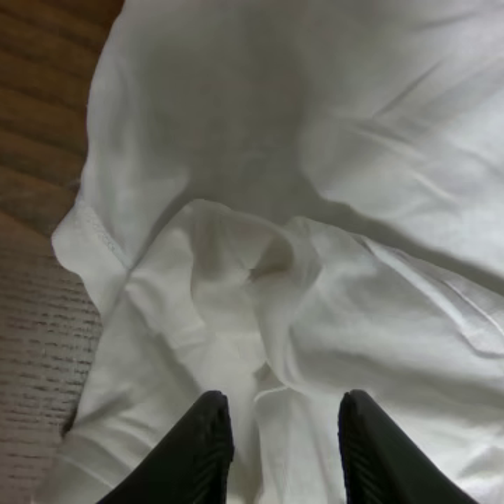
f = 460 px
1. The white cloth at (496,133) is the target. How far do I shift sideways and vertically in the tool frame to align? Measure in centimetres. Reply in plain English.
It's 8.2 centimetres to the right and 3.6 centimetres up.
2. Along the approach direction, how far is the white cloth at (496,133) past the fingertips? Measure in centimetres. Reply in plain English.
Roughly 10.9 centimetres ahead of the tips.
